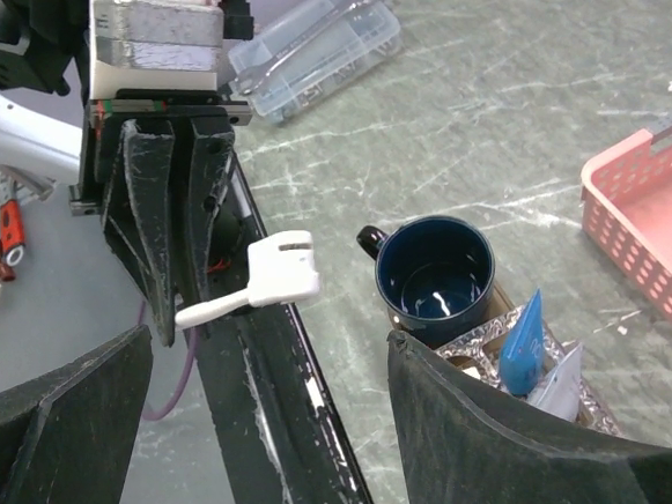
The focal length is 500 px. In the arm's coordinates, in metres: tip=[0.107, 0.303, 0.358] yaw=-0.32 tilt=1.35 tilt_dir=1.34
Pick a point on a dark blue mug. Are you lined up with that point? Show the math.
Dark blue mug: pixel (434, 257)
Going straight down, the gripper lands at: (431, 460)
Gap right in the image ≈ 0.031 m
Gap up in the image ≈ 0.168 m
Image right, in the arm's axes = (cos(yaw), sin(yaw)) = (cos(-0.32), sin(-0.32)) = (0.949, -0.315)
Image up, in the arm's axes = (-sin(yaw), cos(yaw)) = (0.315, 0.949)
Move = gap right · image right + gap up · image up = 0.031 · (0.949, -0.315) + 0.168 · (0.315, 0.949) = (0.082, 0.150) m
New position = tip + move = (0.107, 0.303) + (0.082, 0.150) = (0.189, 0.453) m
Length of the move = √(0.082² + 0.150²) = 0.171 m
Lined up (within 0.02 m)? 0.171 ≥ 0.02, so no
